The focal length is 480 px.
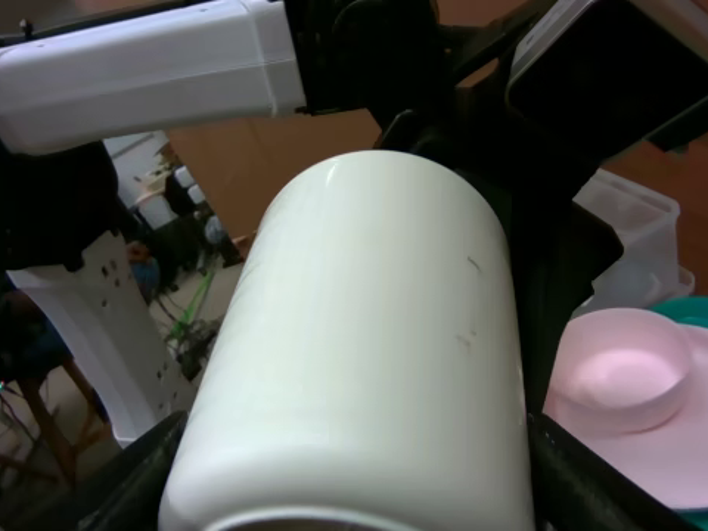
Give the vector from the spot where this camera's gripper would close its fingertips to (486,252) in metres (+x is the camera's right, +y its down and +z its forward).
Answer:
(0.029, -0.037, 0.008)

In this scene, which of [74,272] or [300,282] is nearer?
[300,282]

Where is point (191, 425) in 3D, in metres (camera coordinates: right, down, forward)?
(-0.027, 0.027, 0.080)

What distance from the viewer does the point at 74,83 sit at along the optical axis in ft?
0.819

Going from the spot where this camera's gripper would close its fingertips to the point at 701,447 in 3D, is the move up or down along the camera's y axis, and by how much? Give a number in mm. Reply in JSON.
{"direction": "down", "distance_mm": 105}

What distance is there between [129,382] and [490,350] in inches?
13.90

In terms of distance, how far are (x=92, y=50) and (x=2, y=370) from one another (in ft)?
6.241

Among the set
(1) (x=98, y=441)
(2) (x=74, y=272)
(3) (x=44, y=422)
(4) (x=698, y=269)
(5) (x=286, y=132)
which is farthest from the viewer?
(1) (x=98, y=441)

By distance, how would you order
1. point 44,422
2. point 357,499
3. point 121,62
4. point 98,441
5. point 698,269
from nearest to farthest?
point 357,499 < point 121,62 < point 698,269 < point 44,422 < point 98,441

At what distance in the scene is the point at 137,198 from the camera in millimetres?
3648

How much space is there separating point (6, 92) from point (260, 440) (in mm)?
282

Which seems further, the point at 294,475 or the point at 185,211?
the point at 185,211

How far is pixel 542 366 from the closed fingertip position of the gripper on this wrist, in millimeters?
59

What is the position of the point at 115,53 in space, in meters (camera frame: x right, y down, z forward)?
(-0.120, -0.106, 0.238)

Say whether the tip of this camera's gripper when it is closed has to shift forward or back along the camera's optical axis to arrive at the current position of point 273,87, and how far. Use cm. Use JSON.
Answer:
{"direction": "forward", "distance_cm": 13.4}

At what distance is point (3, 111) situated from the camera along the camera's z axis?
10.26 inches

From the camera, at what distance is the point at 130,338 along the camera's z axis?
0.367 metres

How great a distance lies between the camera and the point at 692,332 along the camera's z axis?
1.410 ft

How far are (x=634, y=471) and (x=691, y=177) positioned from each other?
464 mm

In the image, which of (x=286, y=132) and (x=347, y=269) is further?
(x=286, y=132)

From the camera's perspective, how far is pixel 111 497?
0.063m

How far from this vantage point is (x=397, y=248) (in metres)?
0.093

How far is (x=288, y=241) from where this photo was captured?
9.9cm

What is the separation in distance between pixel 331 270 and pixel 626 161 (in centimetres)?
81.6

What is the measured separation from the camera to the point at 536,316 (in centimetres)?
13.6

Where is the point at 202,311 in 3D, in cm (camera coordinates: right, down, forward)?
(-106.9, 32.9, 338.7)

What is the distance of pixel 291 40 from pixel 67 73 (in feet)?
0.411
